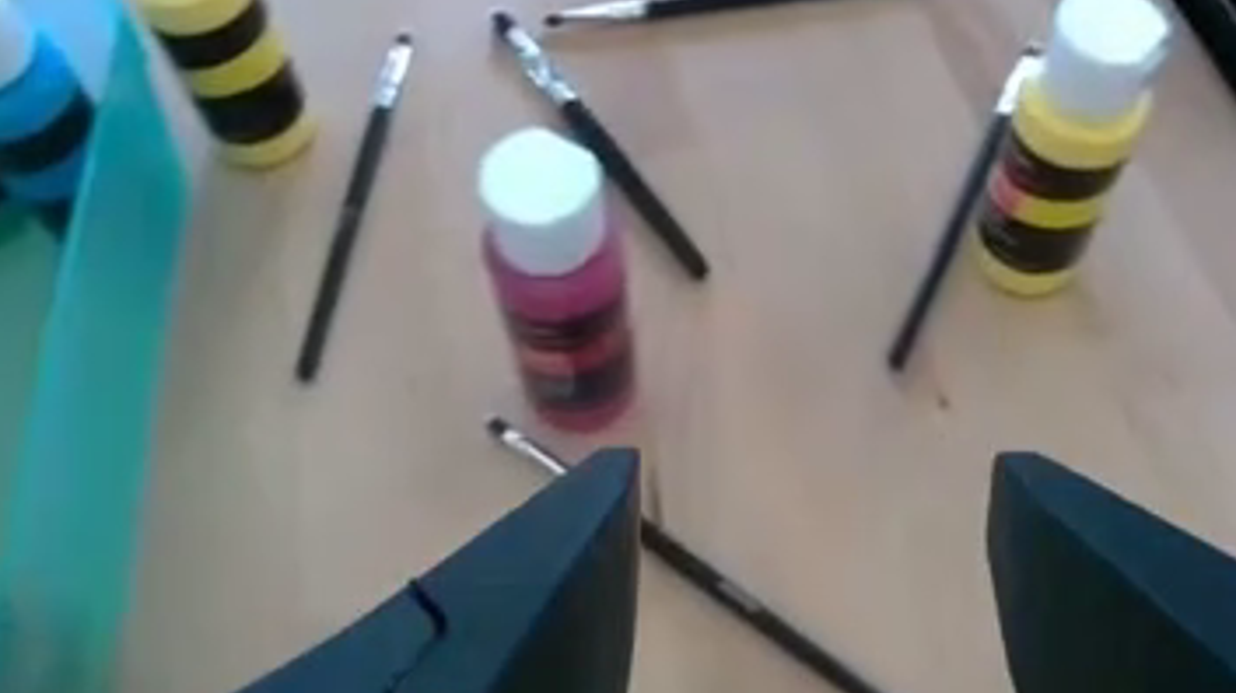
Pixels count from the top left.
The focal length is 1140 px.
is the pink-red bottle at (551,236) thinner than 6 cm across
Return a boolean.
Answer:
true
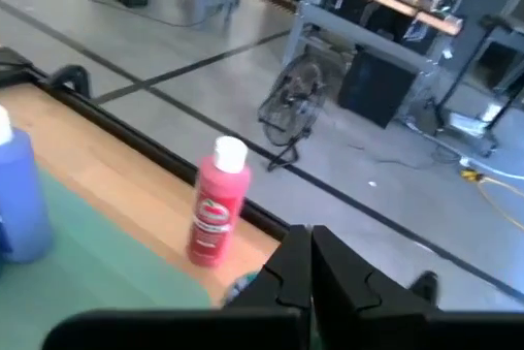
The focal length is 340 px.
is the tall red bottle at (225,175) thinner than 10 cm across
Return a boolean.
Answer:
true
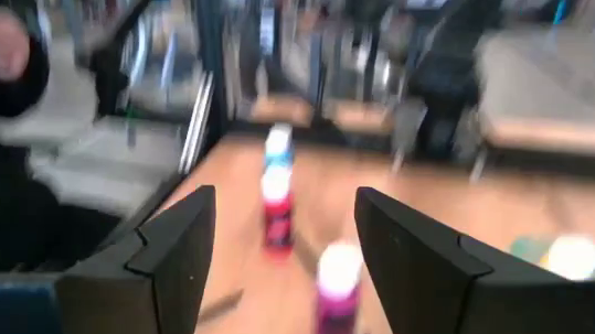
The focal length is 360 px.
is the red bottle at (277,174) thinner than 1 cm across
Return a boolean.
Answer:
false
